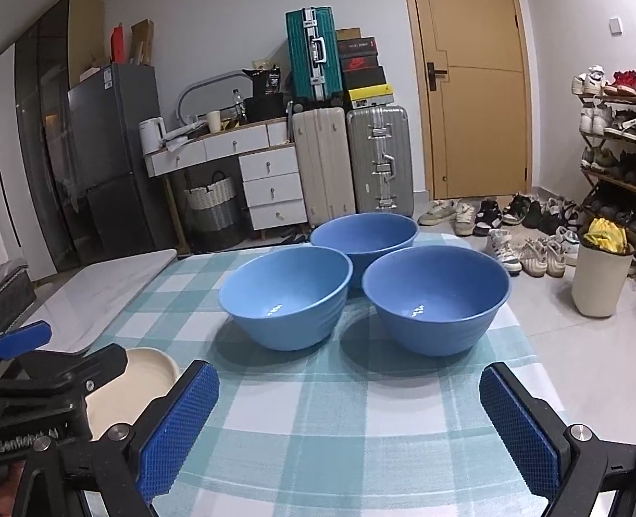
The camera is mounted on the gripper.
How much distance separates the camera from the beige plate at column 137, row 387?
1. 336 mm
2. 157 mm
1
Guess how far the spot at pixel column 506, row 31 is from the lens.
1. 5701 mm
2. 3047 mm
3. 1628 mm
3
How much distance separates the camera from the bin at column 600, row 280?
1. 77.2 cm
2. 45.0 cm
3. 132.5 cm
1
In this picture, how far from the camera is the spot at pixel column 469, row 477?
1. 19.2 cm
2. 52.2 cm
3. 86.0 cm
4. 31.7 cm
1
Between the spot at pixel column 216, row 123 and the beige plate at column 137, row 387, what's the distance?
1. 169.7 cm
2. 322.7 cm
1
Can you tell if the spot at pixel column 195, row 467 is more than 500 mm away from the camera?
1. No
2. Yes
1
